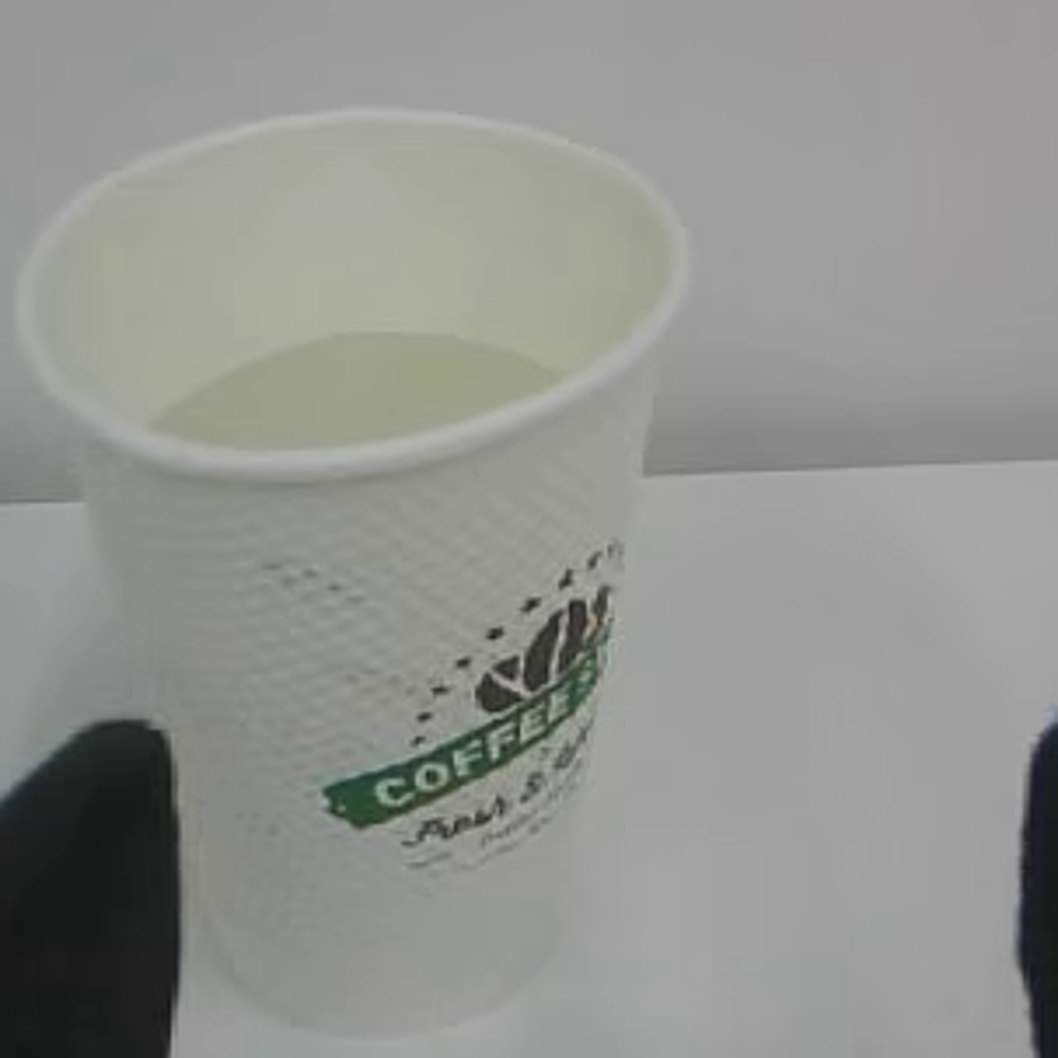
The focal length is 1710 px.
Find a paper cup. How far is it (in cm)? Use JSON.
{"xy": [371, 623], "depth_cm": 19.5}
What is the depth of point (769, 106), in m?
0.359
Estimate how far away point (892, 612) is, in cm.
34.6
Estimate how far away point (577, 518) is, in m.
0.204
